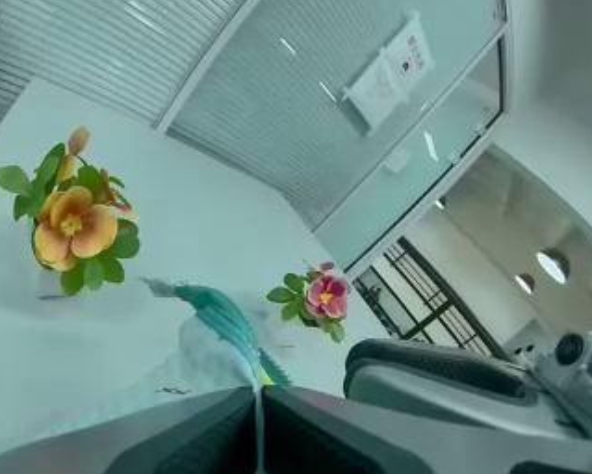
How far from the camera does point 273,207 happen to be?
3.238 feet

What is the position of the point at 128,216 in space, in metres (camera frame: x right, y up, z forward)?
(-0.141, 0.019, 0.212)

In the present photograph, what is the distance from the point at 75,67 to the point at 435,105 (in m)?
1.633

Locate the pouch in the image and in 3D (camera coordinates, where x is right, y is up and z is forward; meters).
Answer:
(210, 322), at (-0.041, -0.042, 0.128)

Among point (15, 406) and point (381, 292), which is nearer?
point (15, 406)

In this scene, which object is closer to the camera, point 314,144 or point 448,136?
point 314,144

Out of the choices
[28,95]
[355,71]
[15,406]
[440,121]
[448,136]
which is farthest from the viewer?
[448,136]

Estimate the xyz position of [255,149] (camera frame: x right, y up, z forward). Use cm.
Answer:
(-15.2, 33.8, 105.1)

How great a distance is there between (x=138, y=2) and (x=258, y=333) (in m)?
0.806

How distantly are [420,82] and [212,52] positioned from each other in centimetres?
104.8

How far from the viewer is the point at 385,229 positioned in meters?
2.386

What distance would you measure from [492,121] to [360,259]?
1618 mm

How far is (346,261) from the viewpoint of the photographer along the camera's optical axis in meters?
2.424

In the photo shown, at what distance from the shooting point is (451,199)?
3.557 meters

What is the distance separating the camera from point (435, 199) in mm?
2312

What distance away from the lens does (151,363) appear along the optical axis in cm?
24.1

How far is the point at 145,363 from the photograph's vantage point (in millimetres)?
236

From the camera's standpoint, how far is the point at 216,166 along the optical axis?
2.875ft
